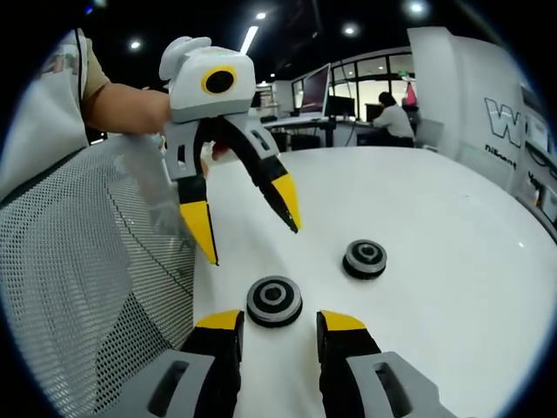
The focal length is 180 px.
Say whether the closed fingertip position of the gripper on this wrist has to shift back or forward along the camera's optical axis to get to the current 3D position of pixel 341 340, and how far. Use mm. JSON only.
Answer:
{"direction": "back", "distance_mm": 55}

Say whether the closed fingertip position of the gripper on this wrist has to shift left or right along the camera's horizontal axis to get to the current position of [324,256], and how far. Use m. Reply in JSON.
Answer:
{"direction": "right", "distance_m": 0.042}

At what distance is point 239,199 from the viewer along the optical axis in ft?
1.029

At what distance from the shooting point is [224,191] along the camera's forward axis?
0.353 m

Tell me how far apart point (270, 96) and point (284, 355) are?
4.826m

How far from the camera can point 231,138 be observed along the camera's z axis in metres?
0.159

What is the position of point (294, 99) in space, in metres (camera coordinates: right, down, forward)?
(0.348, -3.061, 3.923)

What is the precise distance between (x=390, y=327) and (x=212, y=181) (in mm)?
430

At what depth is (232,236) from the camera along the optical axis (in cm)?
22.7

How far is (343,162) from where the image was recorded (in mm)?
468

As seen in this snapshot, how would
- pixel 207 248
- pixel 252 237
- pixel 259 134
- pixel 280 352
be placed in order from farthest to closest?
pixel 252 237 > pixel 259 134 > pixel 207 248 > pixel 280 352

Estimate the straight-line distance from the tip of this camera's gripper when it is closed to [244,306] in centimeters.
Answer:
4.1

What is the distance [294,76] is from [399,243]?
499.0 centimetres

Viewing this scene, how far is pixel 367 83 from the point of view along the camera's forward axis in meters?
2.426

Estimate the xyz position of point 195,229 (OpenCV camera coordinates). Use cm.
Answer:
(-6.6, 0.7, 13.2)

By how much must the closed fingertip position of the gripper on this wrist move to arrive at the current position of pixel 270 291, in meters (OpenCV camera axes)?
(-0.012, -0.008, 0.009)

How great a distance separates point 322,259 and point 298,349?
0.315 feet

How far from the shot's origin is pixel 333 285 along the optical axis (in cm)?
15.5

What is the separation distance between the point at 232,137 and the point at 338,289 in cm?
17.1

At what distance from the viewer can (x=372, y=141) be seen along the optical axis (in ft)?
5.510

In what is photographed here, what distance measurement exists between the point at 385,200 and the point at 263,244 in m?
0.220

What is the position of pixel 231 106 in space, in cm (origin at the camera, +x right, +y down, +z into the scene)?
(-4.3, -10.0, 13.5)

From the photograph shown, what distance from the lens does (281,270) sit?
177 mm

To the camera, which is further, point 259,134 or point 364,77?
point 364,77

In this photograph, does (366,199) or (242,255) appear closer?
(242,255)

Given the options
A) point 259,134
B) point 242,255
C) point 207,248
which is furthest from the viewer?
point 242,255

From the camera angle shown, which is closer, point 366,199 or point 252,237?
point 252,237
